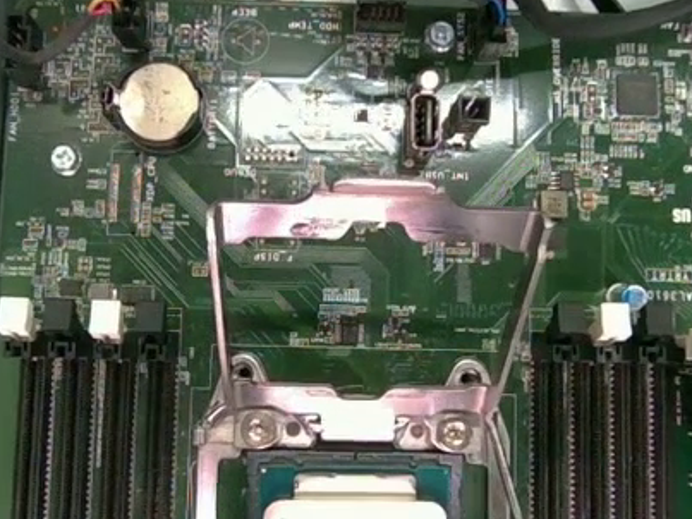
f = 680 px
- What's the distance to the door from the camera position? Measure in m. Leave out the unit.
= Not visible
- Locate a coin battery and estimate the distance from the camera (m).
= [157, 107], 0.166m
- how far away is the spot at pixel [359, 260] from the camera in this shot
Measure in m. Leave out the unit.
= 0.171
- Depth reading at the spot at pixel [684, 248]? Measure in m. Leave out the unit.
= 0.176
